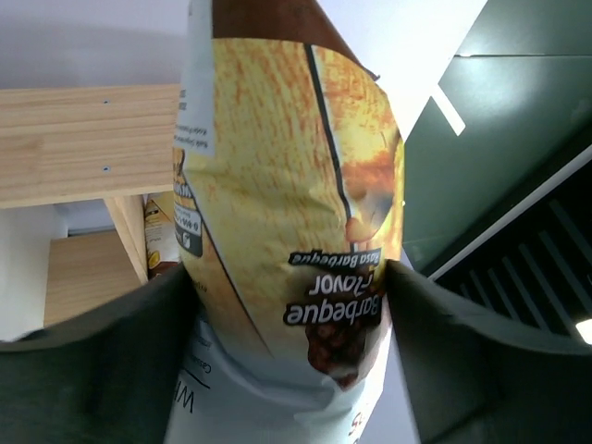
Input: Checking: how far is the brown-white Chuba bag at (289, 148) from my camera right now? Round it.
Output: Approximately 10 cm.
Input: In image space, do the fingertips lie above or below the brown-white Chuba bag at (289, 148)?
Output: Below.
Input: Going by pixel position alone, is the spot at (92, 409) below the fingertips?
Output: Yes.
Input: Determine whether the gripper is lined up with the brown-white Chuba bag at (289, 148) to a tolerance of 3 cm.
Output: No.
